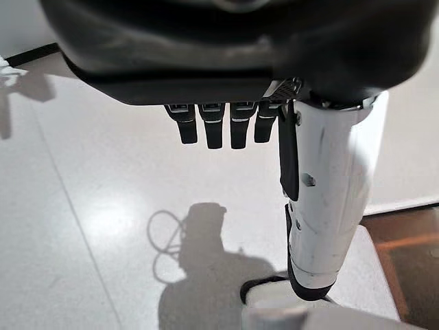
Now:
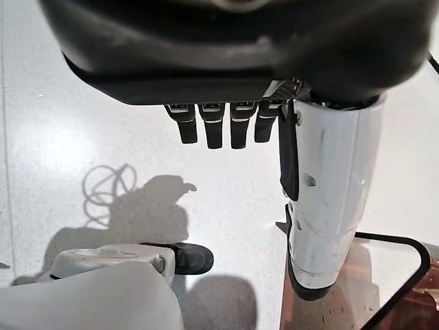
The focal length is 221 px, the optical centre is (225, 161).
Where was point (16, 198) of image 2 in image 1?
[122, 280]
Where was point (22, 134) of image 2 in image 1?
[106, 223]
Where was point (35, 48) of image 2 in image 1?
[89, 148]
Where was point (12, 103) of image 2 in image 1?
[88, 200]
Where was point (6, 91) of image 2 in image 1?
[81, 193]
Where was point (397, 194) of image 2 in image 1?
out of view
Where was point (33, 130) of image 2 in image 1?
[113, 217]
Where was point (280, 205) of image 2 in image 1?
hidden
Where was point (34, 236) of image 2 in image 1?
[149, 310]
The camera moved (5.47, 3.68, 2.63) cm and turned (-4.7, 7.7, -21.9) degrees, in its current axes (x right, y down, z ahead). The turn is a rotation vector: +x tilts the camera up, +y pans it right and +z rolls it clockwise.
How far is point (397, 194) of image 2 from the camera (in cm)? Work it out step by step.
Match in image 1: out of view, so can't triangulate
Depth by eye ≈ 72.0 cm
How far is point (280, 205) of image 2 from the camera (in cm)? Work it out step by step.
Match in image 1: hidden, so can't triangulate
Depth by eye ≈ 64.3 cm
